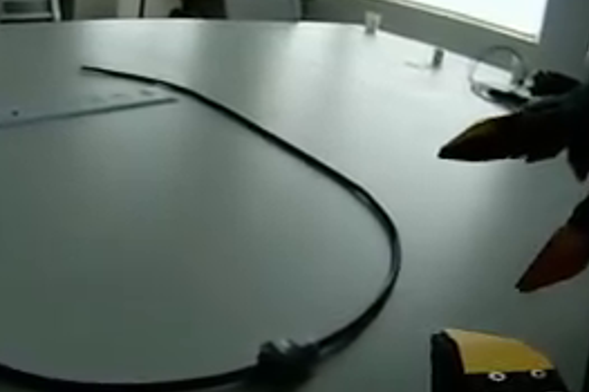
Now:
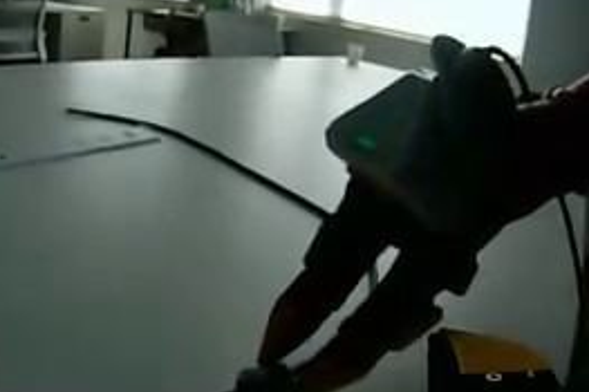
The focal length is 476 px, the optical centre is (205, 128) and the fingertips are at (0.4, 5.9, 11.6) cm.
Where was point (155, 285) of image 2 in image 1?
[168, 250]
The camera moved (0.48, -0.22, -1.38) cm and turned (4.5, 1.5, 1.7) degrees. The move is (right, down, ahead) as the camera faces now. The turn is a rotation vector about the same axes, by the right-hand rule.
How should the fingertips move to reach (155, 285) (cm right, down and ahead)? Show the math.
Same point in image 1: (168, 250)
Lens distortion: small
With the camera's turn undone = (168, 250) rotated by (-4.5, -1.5, -1.7) degrees = (159, 292)
Parallax in y = 292 - 285 = 7 px, too small to triangulate
Depth by eye ≈ 34.6 cm
Right of the camera ≈ -3.8 cm
Down from the camera ≈ 12.0 cm
From the fingertips = (right, down, depth) - fingertips = (-3.8, 12.0, 34.6) - (0.4, 5.9, 11.6) = (-4.2, 6.1, 23.0) cm
Between the fingers? no
